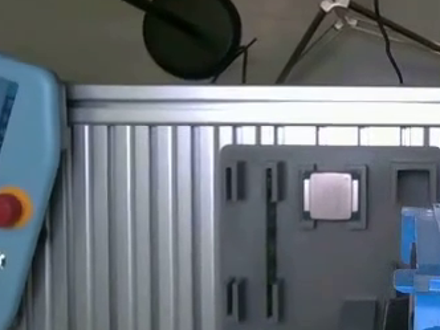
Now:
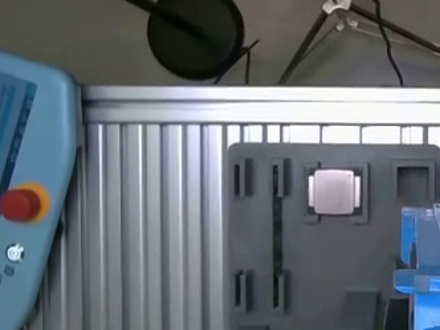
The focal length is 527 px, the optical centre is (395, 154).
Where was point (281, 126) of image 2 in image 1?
[275, 127]
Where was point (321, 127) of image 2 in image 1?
[317, 128]
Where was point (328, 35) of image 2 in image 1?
[326, 33]
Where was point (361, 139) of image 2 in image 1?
[359, 141]
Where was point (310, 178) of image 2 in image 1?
[306, 181]
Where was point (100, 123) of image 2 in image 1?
[86, 124]
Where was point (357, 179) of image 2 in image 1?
[354, 183]
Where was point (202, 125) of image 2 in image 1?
[192, 126]
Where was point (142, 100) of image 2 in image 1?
[131, 99]
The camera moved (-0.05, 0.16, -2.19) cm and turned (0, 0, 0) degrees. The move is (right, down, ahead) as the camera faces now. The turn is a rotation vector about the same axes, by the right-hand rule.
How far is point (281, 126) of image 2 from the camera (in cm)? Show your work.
Match in image 1: (275, 127)
Lens distortion: small
Without the rotation = (275, 127) rotated by (0, 0, 0) degrees = (275, 127)
Parallax in x = 275 - 281 = -6 px, too small to triangulate
Estimated depth ≈ 51.4 cm
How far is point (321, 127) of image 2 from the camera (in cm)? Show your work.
Match in image 1: (317, 128)
Lens distortion: small
Without the rotation = (317, 128) rotated by (0, 0, 0) degrees = (317, 128)
Parallax in x = 317 - 321 = -4 px, too small to triangulate
Estimated depth ≈ 51.3 cm
